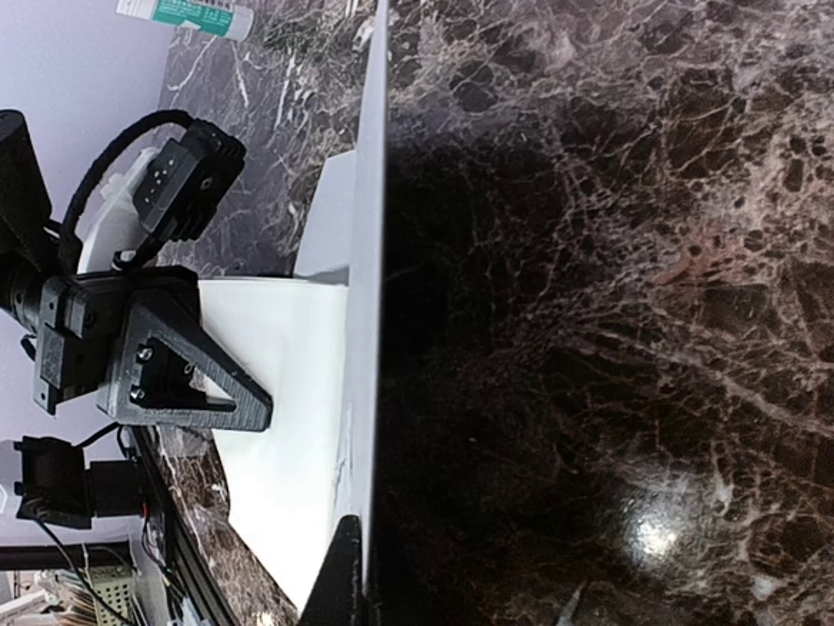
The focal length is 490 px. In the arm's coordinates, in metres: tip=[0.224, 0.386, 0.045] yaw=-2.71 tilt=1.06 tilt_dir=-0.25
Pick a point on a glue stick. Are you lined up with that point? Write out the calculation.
Glue stick: pixel (143, 0)
Where the gripper would land if lowered vertically: (482, 497)
Offset right in the picture ≈ -0.174 m
Offset up in the picture ≈ 0.243 m
Picture right, in the arm's axes = (cos(yaw), sin(yaw)) = (cos(-2.71), sin(-2.71)) = (-0.908, -0.418)
Picture up, in the arm's axes = (-sin(yaw), cos(yaw)) = (0.418, -0.908)
Move = offset right · picture right + offset up · picture up = -0.174 · (-0.908, -0.418) + 0.243 · (0.418, -0.908) = (0.260, -0.148) m
Goal = tip + move = (0.224, 0.386) + (0.260, -0.148) = (0.484, 0.238) m
Length of the move = √(0.260² + (-0.148)²) = 0.299 m
Lined up (within 0.02 m)? 0.299 ≥ 0.02, so no
